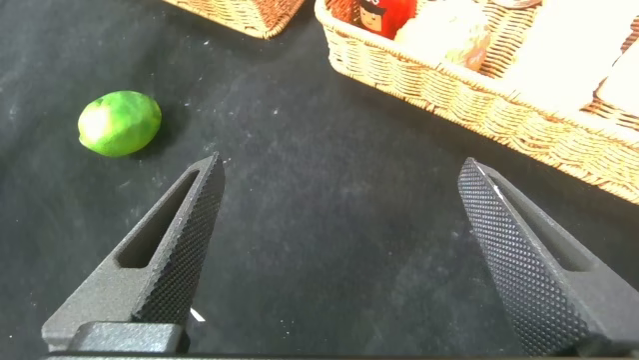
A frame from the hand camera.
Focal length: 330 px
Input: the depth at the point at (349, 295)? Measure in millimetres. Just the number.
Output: 261
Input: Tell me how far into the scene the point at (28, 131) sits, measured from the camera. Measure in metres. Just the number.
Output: 0.432
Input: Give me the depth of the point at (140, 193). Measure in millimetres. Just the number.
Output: 350
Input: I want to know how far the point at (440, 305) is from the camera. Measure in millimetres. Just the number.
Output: 242
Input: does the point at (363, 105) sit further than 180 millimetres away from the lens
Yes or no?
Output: Yes
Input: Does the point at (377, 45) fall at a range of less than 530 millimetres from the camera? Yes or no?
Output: Yes
